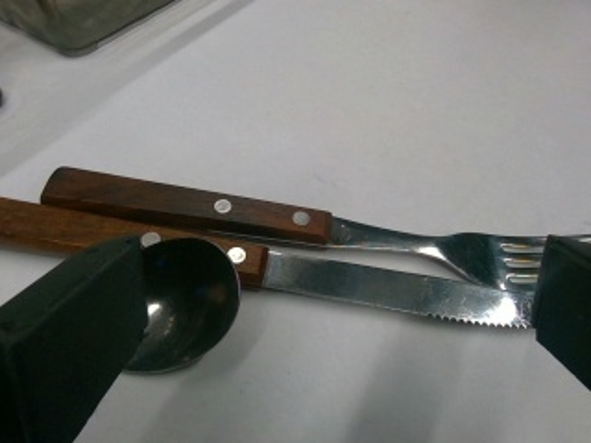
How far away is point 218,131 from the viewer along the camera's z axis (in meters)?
0.170

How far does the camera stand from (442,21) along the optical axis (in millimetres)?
244

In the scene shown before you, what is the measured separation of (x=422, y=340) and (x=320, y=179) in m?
0.071

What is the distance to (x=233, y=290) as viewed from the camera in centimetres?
11.1

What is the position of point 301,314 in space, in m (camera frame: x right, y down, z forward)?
(0.002, 0.029, 0.127)

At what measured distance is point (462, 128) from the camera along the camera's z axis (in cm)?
18.6

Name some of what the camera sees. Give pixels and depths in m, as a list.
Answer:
- wooden-handled fork [185,205]: 0.135 m
- wooden-handled knife [390,294]: 0.129 m

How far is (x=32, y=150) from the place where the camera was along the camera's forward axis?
15.5 centimetres

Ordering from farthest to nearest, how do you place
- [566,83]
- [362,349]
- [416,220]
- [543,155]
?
1. [566,83]
2. [543,155]
3. [416,220]
4. [362,349]

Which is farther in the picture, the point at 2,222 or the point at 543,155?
the point at 543,155

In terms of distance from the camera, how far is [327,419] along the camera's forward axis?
109 millimetres

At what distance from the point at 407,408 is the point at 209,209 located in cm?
8.6

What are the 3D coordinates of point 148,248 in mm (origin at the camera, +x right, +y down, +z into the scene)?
(-42, 8, 115)

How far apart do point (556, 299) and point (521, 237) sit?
8.9cm

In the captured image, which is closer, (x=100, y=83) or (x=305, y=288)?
(x=305, y=288)

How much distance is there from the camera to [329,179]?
0.525ft

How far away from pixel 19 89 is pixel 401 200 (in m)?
0.170

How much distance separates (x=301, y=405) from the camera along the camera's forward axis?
11.1cm
